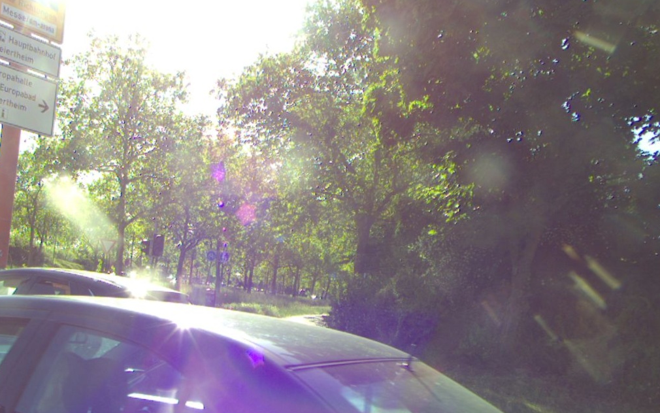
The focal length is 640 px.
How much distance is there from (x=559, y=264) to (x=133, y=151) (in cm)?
2580

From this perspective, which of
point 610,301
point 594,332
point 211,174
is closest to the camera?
point 594,332

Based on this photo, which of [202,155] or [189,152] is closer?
[189,152]

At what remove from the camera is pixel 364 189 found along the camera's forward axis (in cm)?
2896

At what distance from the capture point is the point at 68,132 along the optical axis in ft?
108

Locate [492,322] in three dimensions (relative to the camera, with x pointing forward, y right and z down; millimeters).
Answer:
(16382, 3898, 2766)

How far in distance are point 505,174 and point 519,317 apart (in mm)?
3421

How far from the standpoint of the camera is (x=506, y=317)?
50.1ft

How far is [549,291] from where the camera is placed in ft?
54.3

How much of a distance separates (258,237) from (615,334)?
62.2 feet

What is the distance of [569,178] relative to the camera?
12.7 metres

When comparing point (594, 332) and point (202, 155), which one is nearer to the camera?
point (594, 332)

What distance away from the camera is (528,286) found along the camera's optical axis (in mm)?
14242

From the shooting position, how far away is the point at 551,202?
500 inches

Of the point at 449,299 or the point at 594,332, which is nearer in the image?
the point at 594,332

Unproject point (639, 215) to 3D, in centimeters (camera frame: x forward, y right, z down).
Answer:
(1635, 702, 28)

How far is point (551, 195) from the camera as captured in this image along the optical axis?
1265 cm

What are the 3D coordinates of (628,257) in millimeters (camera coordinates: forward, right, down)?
(16046, 6726, 1213)

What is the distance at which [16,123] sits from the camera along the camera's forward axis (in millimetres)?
12633

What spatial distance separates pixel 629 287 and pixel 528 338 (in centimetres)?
238

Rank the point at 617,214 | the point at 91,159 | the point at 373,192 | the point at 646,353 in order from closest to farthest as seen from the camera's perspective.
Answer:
the point at 646,353
the point at 617,214
the point at 373,192
the point at 91,159

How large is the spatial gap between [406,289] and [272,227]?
47.3ft

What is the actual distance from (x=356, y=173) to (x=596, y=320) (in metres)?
20.4
